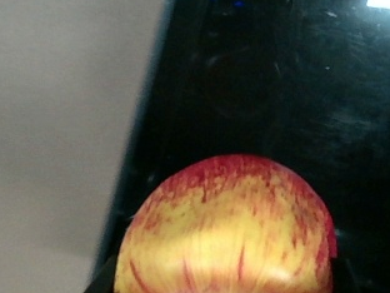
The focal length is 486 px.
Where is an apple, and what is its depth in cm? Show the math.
Location: (226, 279)
Edges: (114, 280), (334, 280)
Span in pixels = 334 − 114 = 220 px
Physical span ≈ 6.0 cm
Distance = focal length × physical span ÷ span in pixels = 486 × 6.0 ÷ 220 = 13.3 cm
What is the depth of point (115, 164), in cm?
32.2
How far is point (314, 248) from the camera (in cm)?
13.2
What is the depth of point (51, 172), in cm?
32.1
